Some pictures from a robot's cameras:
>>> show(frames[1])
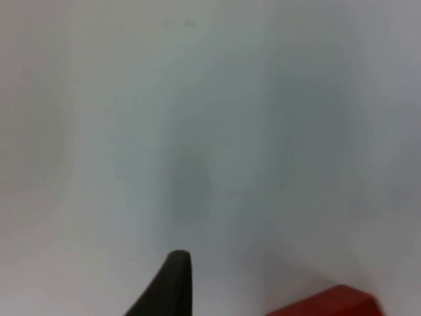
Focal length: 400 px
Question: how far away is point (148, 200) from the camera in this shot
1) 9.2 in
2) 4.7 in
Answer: 1

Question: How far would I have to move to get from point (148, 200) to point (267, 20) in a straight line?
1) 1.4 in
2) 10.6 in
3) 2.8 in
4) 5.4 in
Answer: 4

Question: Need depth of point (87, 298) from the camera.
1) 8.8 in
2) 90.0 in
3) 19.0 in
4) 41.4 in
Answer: 1

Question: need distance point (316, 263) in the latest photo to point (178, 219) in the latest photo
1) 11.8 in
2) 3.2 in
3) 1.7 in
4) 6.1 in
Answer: 2

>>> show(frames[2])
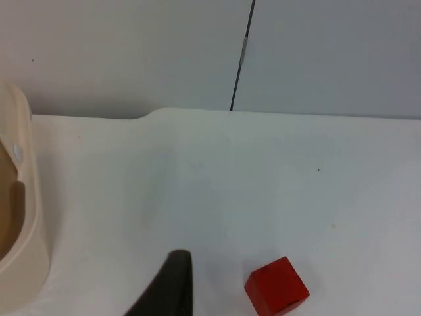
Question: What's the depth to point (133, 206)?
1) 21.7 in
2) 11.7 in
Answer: 1

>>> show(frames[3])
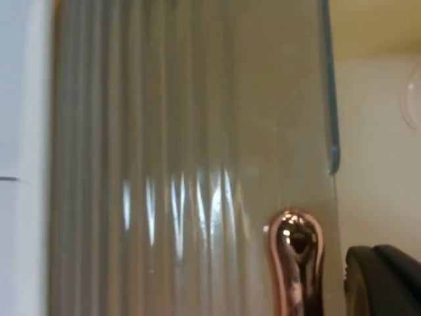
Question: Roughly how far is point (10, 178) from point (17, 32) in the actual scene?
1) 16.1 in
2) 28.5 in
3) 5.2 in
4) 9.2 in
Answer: 3

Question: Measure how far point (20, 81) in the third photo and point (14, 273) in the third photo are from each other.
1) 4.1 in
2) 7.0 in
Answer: 2

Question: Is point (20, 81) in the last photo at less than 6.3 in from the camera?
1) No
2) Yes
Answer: 1

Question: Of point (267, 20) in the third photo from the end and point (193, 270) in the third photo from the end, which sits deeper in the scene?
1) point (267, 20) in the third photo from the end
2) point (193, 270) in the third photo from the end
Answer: 1

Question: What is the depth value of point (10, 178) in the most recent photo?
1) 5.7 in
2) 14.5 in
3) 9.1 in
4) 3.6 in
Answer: 2

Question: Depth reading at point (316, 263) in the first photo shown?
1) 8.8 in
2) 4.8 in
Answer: 1

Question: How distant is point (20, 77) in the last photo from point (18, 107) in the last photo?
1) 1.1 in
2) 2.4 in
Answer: 1

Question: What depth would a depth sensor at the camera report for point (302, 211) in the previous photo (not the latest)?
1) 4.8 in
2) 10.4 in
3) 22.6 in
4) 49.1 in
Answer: 3

